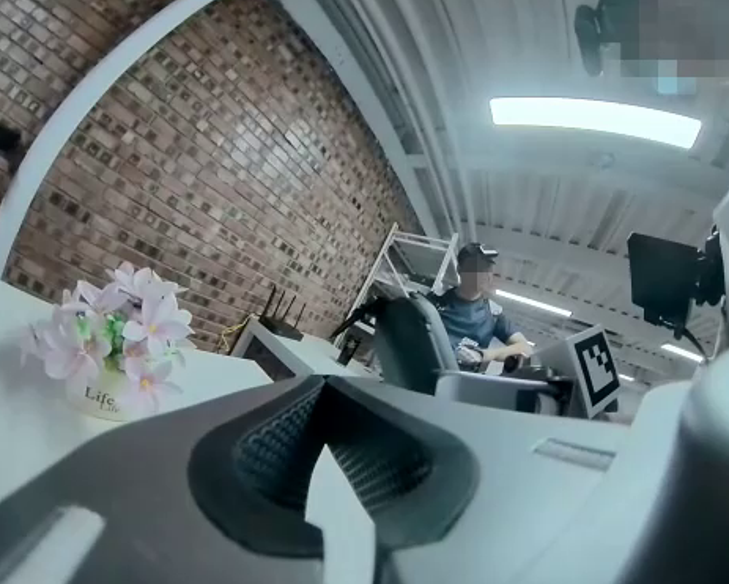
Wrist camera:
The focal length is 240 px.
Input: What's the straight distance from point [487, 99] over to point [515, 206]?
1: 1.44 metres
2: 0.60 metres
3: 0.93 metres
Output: 1
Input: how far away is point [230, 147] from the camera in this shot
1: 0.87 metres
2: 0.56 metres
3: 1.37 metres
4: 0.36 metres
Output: 1
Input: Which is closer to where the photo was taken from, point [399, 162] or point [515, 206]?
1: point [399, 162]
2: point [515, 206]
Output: 1
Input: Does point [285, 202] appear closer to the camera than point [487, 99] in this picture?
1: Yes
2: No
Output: 1
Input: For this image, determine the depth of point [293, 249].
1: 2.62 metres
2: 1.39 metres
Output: 2
